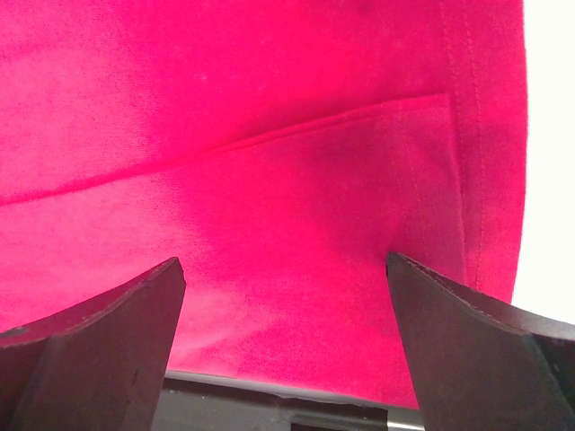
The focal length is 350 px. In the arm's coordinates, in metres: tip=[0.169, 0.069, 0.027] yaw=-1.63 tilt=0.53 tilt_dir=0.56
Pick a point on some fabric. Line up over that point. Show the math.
Fabric: pixel (274, 144)
Spot straight below the gripper: (298, 241)
Gap right in the picture ≈ -0.011 m
Gap up in the picture ≈ 0.045 m
Picture right, in the arm's axes = (cos(yaw), sin(yaw)) = (cos(-1.63), sin(-1.63)) = (-0.059, -0.998)
Picture up, in the arm's axes = (-sin(yaw), cos(yaw)) = (0.998, -0.059)
Move = gap right × picture right + gap up × picture up = -0.011 × (-0.059, -0.998) + 0.045 × (0.998, -0.059) = (0.046, 0.008) m
Target = tip + move = (0.169, 0.069) + (0.046, 0.008) = (0.215, 0.077) m
Distance to move = √(0.046² + 0.008²) = 0.047 m
Lined up before the move (within 0.02 m)? 0.047 ≥ 0.02, so no
